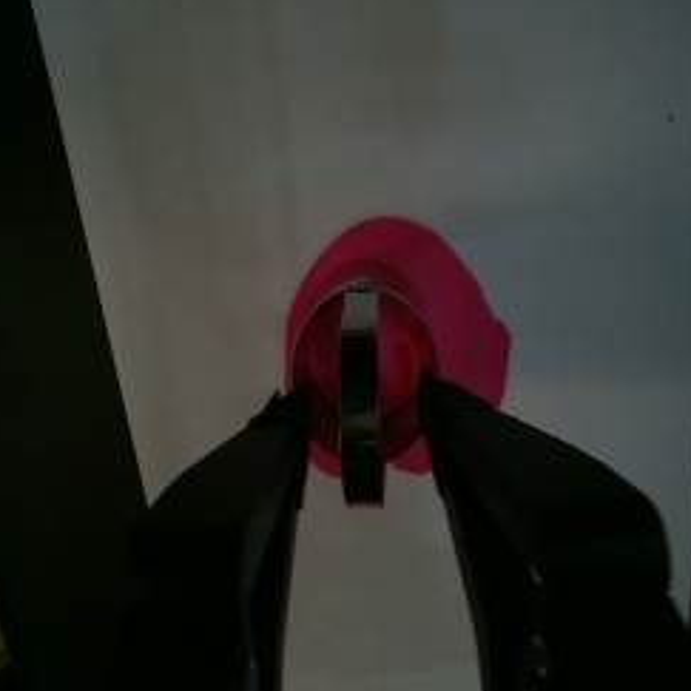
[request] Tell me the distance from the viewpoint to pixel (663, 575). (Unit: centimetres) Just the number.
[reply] 7.1
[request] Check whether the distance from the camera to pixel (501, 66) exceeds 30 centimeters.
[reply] No
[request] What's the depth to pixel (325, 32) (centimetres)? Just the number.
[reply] 19.1
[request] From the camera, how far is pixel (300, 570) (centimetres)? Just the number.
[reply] 25.0
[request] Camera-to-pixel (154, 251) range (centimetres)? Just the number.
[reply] 21.5
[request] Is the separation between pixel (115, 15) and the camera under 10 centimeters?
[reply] No
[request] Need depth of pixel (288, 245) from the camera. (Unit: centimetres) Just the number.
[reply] 21.1
